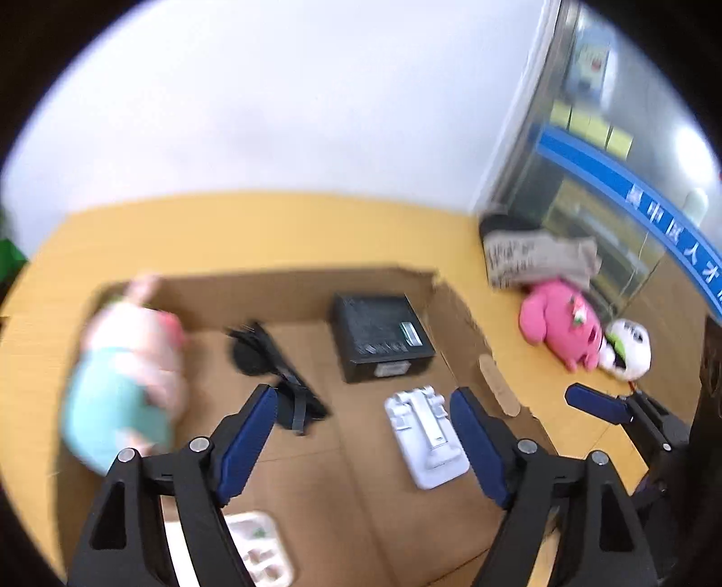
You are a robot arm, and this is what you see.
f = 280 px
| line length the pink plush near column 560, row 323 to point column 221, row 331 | 55 cm |
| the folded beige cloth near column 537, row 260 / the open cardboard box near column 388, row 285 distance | 39 cm |
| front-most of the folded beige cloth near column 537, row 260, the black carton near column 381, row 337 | the black carton |
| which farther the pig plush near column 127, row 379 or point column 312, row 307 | point column 312, row 307 |
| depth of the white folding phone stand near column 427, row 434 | 24 cm |
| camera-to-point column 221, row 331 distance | 30 cm |
